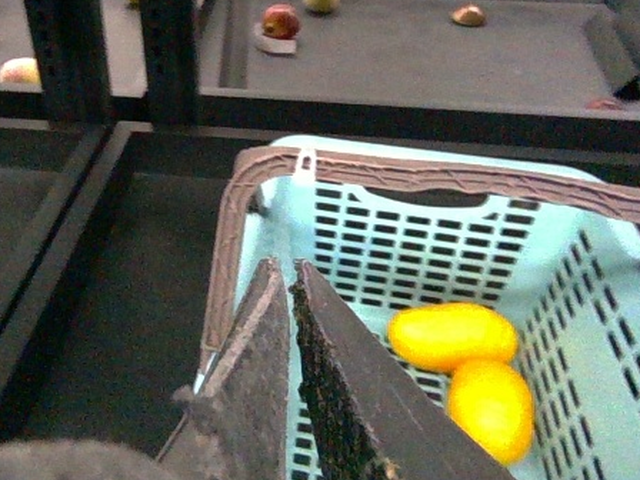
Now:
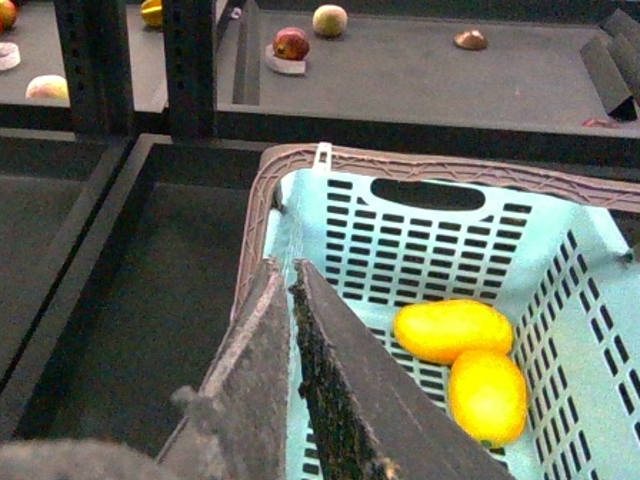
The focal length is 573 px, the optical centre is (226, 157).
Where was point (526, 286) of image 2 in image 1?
[531, 287]
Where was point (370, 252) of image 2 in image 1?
[363, 251]
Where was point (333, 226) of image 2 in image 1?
[323, 224]
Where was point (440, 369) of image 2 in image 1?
[439, 378]
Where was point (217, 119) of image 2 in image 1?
[200, 104]
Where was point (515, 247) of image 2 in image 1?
[520, 247]
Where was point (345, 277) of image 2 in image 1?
[335, 278]
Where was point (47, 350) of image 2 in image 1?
[9, 366]
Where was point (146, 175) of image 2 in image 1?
[124, 165]
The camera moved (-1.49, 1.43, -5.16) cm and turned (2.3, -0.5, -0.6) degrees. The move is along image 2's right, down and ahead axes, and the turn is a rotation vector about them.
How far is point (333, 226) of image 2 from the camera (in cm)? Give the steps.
Same point in image 1: (323, 224)
Lens distortion: small
With the camera's turn undone = (323, 224) rotated by (-2.3, 0.5, 0.6) degrees = (328, 249)
Parallax in y = 249 - 226 = 23 px
Pixels from centre = 249 - 157 = 92 px
Depth = (focal length * move down - pixels from centre * move ahead) / parallax = (573 * 1.43 - 92 * (-5.16)) / 23 = (819.39 - (-474.72)) / 23 = 1294.11 / 23 = 56.3 cm
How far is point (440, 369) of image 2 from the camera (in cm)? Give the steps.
Same point in image 1: (439, 378)
Lens distortion: small
With the camera's turn undone = (439, 378) rotated by (-2.3, 0.5, 0.6) degrees = (446, 408)
Parallax in y = 408 - 369 = 39 px
Pixels from centre = 408 - 157 = 251 px
Depth = (focal length * move down - pixels from centre * move ahead) / parallax = (573 * 1.43 - 251 * (-5.16)) / 39 = (819.39 - (-1295.16)) / 39 = 2114.55 / 39 = 54.2 cm
